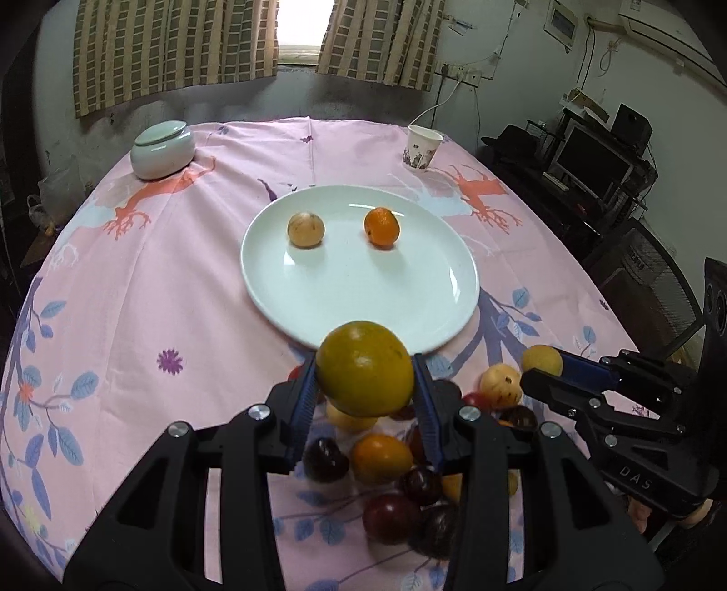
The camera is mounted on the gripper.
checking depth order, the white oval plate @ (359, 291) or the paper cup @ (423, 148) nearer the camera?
white oval plate
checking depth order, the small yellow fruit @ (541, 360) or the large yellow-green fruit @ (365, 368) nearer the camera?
large yellow-green fruit
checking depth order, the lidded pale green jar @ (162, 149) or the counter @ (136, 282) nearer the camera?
counter
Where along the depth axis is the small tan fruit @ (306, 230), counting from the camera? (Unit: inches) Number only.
12
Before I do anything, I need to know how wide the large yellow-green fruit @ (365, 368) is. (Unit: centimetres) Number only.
4
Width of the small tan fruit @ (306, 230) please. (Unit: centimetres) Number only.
4
